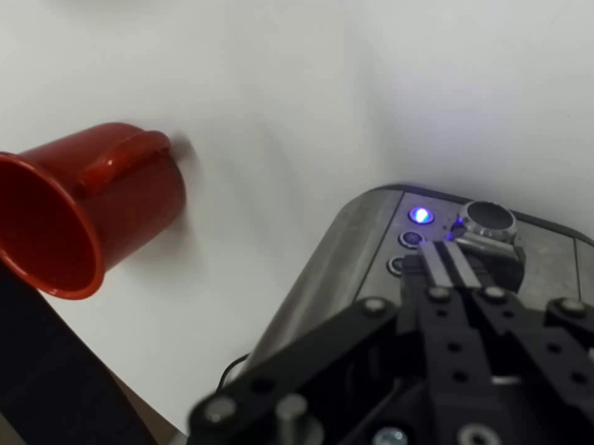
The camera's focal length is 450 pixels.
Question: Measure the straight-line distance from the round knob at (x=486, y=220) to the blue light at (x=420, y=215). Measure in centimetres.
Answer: 3.8 cm

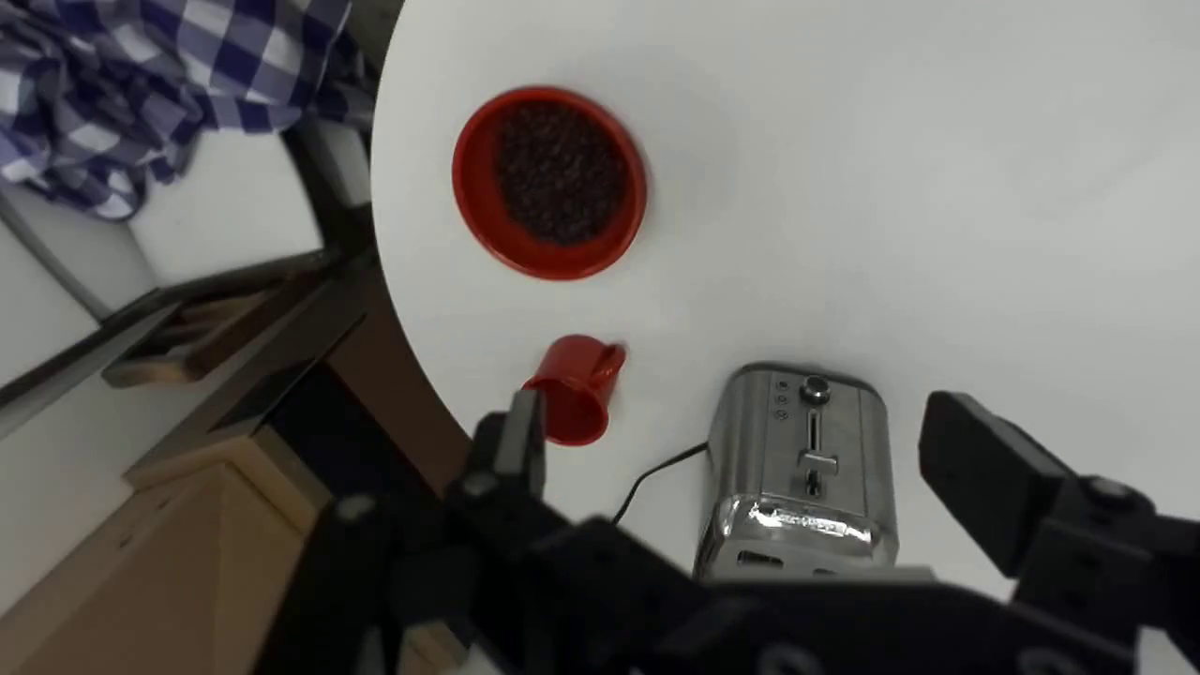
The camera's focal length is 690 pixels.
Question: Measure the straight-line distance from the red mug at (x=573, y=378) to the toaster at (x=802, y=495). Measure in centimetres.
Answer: 23.8 cm

